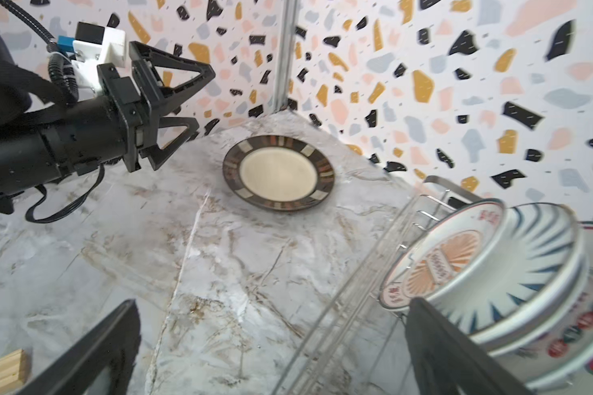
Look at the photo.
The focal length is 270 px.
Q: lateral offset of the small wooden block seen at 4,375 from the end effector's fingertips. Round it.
27 cm to the left

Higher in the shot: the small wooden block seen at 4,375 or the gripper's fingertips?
the gripper's fingertips

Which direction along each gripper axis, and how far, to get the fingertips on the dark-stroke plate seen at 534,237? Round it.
25 cm to the right, 9 cm down, 14 cm forward

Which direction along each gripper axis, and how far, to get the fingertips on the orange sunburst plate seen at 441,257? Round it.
22 cm to the right, 17 cm down, 19 cm forward

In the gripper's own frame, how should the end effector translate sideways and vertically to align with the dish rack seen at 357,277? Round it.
13 cm to the right, 24 cm down

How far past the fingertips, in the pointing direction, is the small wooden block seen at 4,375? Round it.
9 cm

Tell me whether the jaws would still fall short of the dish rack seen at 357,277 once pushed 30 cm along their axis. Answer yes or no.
no

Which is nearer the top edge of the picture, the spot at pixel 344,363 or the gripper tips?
the gripper tips

